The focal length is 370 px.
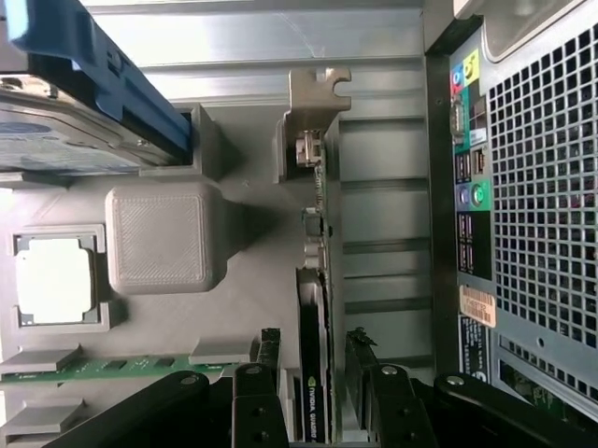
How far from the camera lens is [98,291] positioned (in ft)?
0.728

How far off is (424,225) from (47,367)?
0.798 ft

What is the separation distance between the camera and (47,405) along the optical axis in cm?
22.9

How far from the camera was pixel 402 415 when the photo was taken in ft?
0.272

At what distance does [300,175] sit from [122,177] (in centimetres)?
11.0

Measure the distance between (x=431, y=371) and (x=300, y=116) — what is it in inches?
7.83

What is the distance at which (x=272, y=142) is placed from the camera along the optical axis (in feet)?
0.767

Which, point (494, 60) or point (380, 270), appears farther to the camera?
point (380, 270)

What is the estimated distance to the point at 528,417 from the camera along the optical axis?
8.0cm

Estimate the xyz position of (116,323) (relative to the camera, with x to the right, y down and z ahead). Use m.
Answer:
(-0.113, 0.059, 0.227)

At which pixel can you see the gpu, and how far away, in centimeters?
(311, 336), 16.1 centimeters

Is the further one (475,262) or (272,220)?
(272,220)

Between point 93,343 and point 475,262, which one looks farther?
point 93,343

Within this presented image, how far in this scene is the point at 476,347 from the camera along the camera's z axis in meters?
0.229

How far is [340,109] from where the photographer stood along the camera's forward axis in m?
0.116

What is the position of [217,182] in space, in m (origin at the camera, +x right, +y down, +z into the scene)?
(-0.051, -0.029, 0.232)

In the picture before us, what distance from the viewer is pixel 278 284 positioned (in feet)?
0.779

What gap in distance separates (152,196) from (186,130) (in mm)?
107
